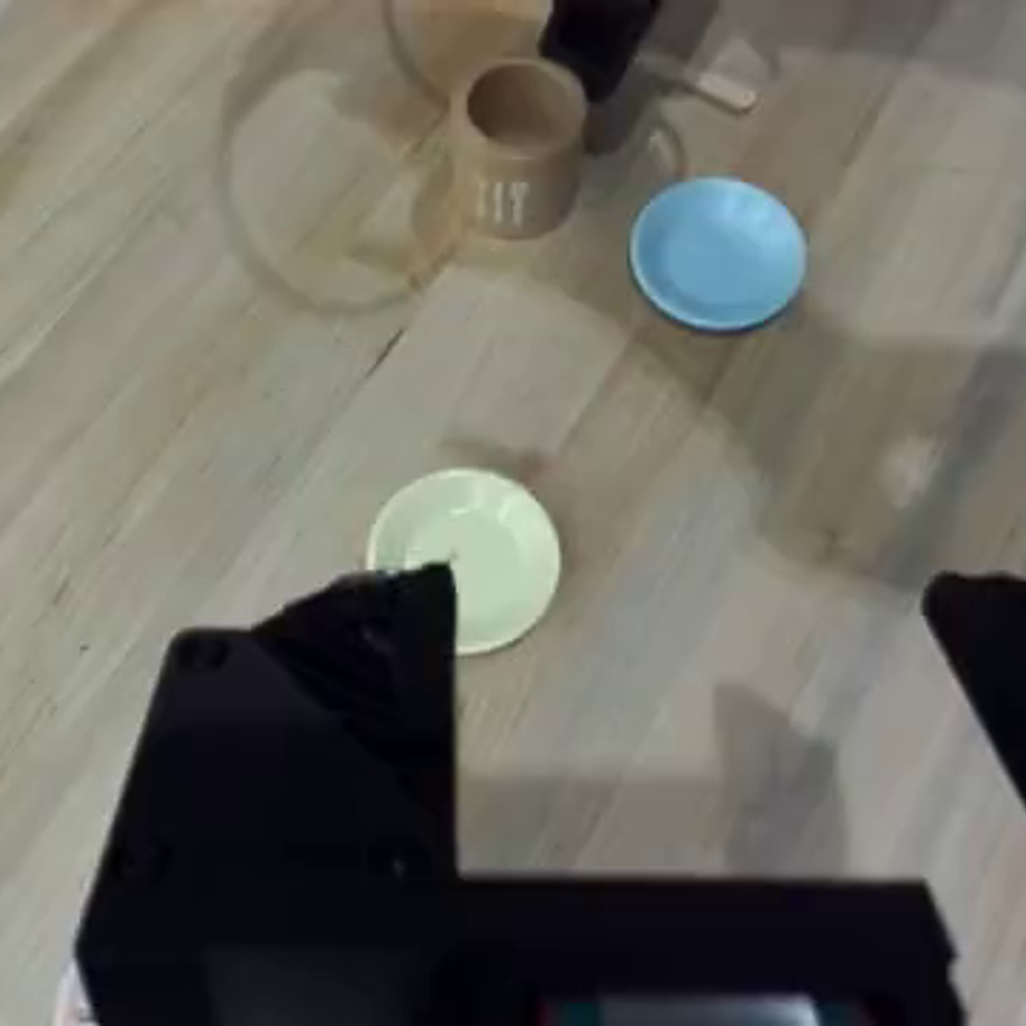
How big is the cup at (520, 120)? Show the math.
Physical size ≈ 7.6 cm
Edge pixels: (520, 58), (520, 237)
Size in pixels = 237 - 58 = 179 px
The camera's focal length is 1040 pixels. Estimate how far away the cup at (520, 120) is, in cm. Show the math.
Distance = focal length × physical size / size in pixels = 1040 × 7.6 / 179 = 44.2 cm
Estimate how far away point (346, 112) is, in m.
0.514
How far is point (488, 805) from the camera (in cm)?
40.4
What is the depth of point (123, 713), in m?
0.417
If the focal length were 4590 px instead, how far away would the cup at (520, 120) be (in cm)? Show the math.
Distance = focal length × physical size / size in pixels = 4590 × 7.6 / 179 = 194.9 cm
